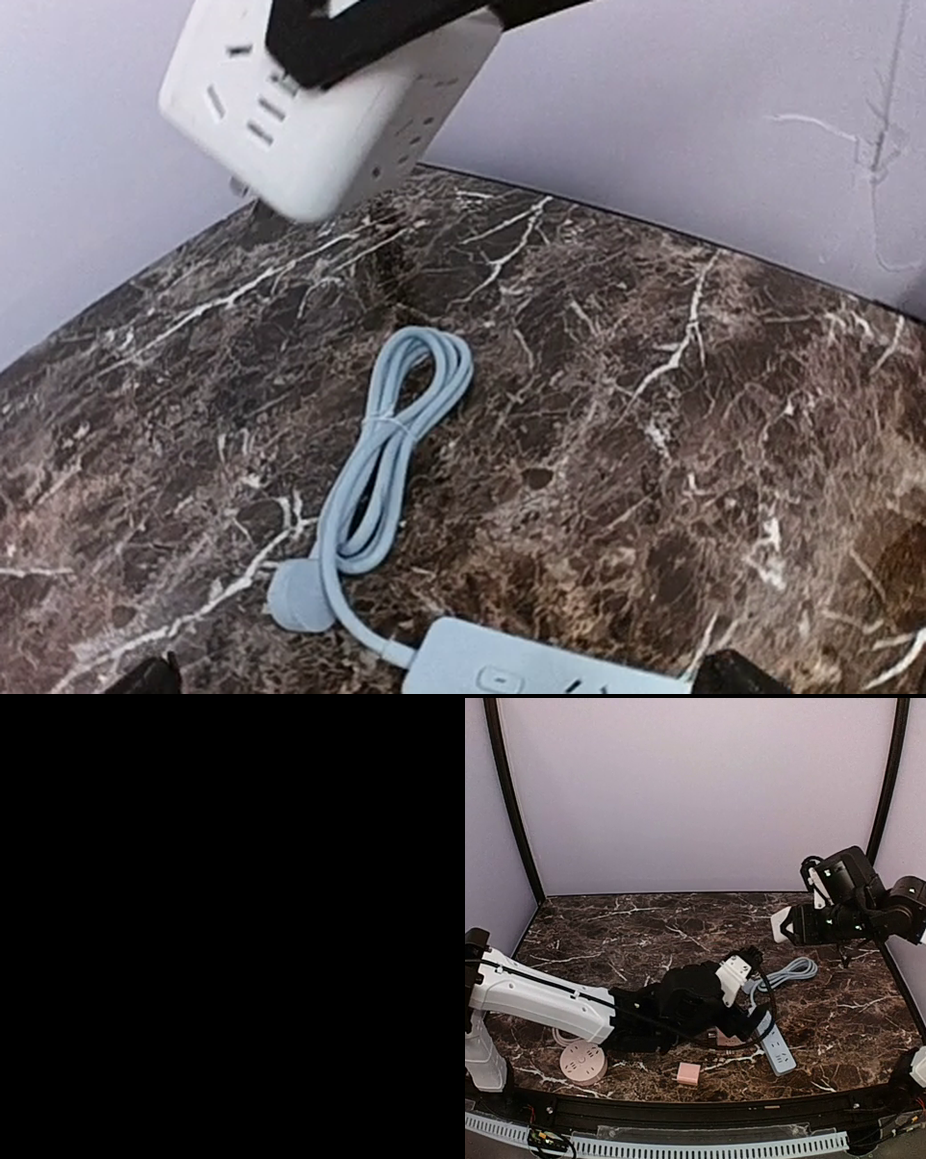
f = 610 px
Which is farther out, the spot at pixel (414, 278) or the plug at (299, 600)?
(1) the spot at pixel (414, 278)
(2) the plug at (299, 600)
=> 1
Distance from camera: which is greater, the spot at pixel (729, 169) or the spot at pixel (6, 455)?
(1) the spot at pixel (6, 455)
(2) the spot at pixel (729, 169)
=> 2
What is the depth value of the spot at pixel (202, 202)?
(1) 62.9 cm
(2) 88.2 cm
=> 1
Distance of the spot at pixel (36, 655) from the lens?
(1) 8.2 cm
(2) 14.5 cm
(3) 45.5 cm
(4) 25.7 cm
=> 4
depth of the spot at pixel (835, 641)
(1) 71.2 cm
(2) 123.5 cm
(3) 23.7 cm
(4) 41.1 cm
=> 3
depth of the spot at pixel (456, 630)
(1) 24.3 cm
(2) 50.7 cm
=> 1
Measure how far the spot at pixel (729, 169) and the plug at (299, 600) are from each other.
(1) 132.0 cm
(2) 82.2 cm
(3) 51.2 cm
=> 3
